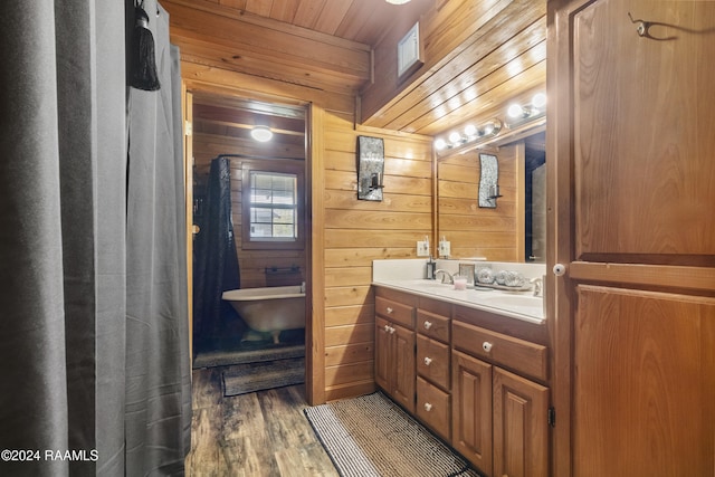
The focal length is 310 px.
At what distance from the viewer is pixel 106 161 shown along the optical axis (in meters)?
0.82

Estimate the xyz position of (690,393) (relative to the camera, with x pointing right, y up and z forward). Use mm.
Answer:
(787, -367, 743)

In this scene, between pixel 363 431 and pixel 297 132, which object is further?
pixel 297 132

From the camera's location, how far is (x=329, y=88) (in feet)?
7.20

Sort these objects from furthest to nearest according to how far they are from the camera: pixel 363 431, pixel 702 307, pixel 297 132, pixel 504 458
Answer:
pixel 297 132 → pixel 363 431 → pixel 504 458 → pixel 702 307

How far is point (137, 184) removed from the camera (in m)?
1.05

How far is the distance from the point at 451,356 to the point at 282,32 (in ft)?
6.91

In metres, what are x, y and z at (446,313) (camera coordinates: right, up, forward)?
(0.45, -0.38, 1.60)

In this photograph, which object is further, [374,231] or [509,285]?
[374,231]

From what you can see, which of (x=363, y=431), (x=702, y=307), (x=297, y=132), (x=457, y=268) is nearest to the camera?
(x=702, y=307)

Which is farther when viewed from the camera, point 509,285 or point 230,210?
point 230,210

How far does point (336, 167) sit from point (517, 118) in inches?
46.3

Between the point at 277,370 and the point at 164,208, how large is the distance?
1.95 meters

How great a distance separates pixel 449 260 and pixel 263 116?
7.86 ft

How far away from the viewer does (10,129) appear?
1.45 feet

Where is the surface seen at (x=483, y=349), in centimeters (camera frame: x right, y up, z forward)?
(55, -48, 137)

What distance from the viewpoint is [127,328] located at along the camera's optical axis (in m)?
1.02

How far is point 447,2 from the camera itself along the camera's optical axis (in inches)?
56.7

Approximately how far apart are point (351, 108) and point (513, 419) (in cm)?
206

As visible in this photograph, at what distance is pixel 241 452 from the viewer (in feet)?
5.37

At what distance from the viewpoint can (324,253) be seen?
2.17 meters

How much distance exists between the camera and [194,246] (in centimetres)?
354

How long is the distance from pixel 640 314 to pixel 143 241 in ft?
4.93
